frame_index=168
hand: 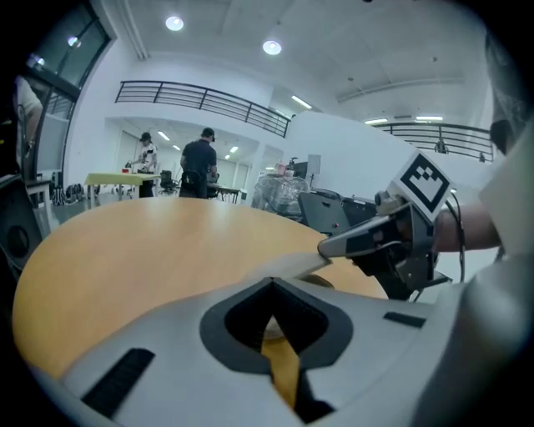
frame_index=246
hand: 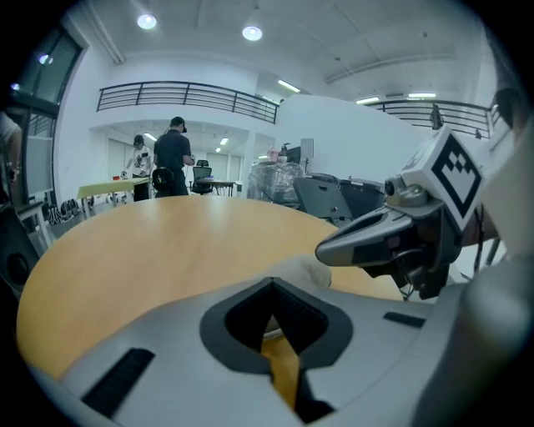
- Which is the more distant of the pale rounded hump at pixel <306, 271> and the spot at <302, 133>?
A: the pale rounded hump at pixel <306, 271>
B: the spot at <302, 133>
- B
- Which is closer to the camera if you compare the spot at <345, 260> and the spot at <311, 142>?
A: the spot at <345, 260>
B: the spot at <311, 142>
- A
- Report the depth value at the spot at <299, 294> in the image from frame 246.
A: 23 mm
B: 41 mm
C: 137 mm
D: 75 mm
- D
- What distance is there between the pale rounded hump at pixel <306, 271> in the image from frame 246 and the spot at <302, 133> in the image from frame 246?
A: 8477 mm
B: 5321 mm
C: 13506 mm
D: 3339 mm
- D
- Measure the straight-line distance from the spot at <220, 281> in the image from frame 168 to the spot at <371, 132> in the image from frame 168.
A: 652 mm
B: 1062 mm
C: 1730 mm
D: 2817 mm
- D
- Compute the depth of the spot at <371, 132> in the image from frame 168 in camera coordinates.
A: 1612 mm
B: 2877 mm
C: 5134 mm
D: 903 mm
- A
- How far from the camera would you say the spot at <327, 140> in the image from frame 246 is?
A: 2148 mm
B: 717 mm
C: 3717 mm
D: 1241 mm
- A
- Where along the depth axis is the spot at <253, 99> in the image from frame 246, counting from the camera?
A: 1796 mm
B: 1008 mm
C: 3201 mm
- C
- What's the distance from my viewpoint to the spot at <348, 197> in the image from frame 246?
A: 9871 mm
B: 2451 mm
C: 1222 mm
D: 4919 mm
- C
